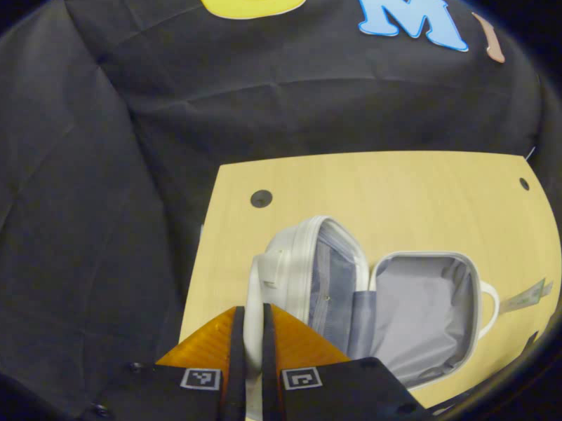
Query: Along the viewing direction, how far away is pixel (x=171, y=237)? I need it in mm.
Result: Maybe 1089 millimeters.
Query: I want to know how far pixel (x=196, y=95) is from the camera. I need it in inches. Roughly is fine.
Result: Close to 27 inches.
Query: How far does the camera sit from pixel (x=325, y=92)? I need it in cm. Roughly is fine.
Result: 65 centimeters from the camera.
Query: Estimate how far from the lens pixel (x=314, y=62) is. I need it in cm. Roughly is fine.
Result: 56 centimeters.
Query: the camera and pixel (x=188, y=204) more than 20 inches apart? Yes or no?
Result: Yes
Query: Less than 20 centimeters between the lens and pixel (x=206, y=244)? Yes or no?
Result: No
